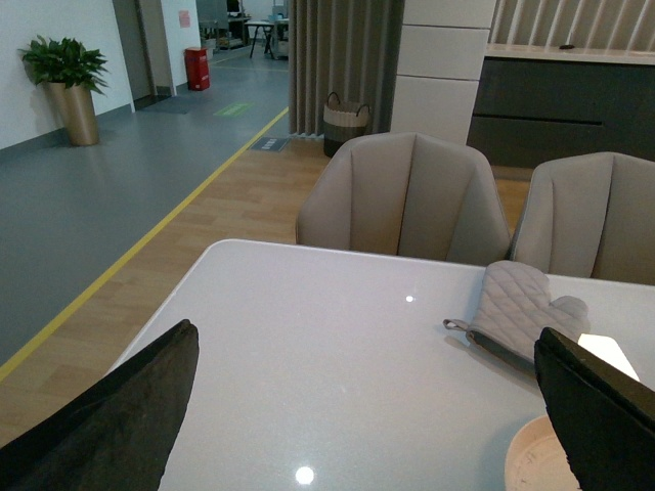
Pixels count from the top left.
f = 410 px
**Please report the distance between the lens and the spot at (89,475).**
Around 0.062 m.

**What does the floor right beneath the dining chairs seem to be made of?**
It seems to be made of wood or wood-look planks.

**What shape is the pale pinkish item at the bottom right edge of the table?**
Round, like a plate

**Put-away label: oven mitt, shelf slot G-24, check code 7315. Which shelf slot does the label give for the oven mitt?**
Slot G-24

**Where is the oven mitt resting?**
On the white table

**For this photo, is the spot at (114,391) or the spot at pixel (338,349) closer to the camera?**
The closer one is the spot at (114,391).

